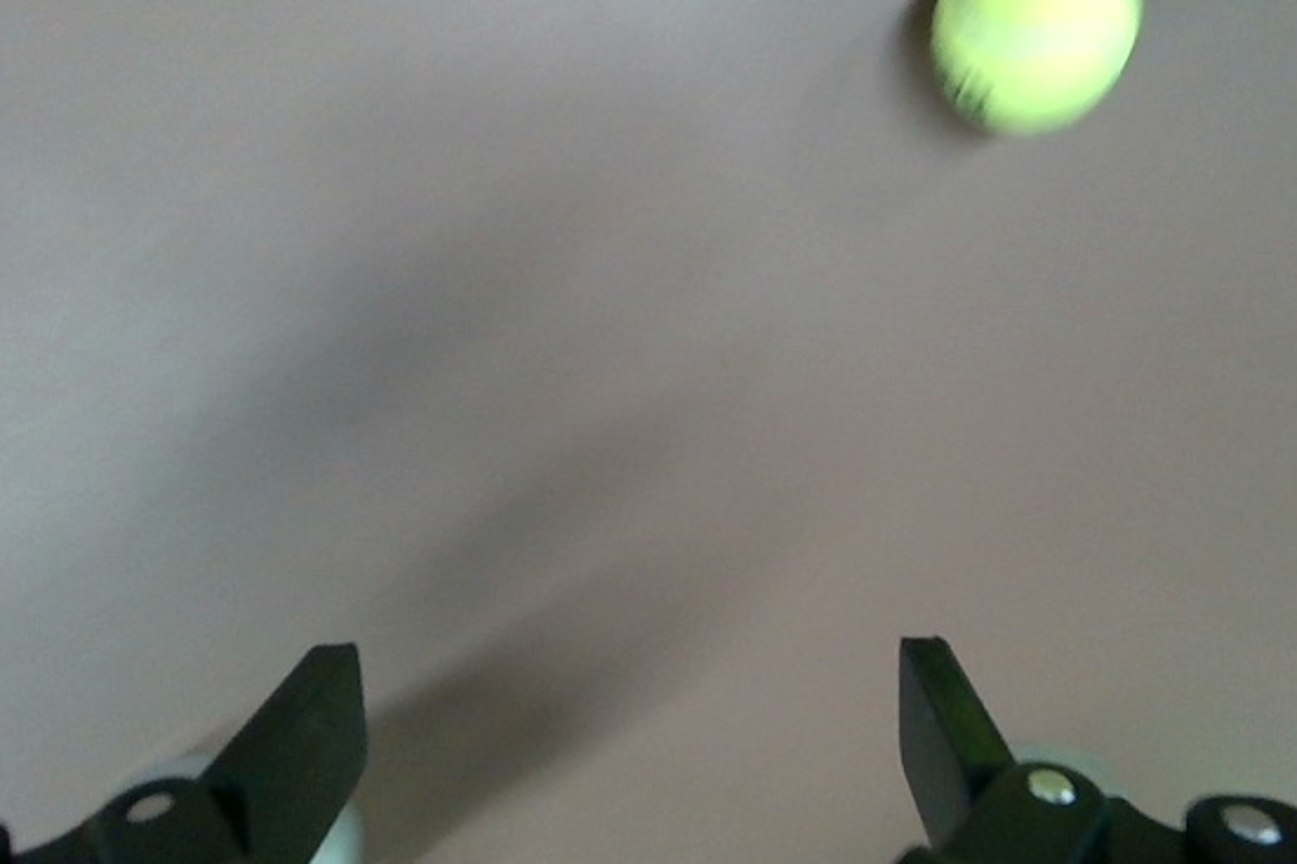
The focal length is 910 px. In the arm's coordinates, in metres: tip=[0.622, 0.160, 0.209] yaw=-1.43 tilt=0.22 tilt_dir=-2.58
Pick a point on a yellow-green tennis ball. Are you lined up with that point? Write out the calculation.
Yellow-green tennis ball: pixel (1041, 3)
Where the gripper would land: (610, 308)
Offset right in the picture ≈ 0.142 m
Offset up in the picture ≈ 0.113 m
Picture right, in the arm's axes = (cos(yaw), sin(yaw)) = (cos(-1.43), sin(-1.43)) = (0.140, -0.990)
Picture up, in the arm's axes = (-sin(yaw), cos(yaw)) = (0.990, 0.140)
Move = offset right × picture right + offset up × picture up = 0.142 × (0.140, -0.990) + 0.113 × (0.990, 0.140) = (0.132, -0.125) m
Goal = tip + move = (0.622, 0.160) + (0.132, -0.125) = (0.754, 0.035) m
Length of the move = √(0.132² + (-0.125)²) = 0.182 m
Lined up (within 0.02 m)? 0.182 ≥ 0.02, so no
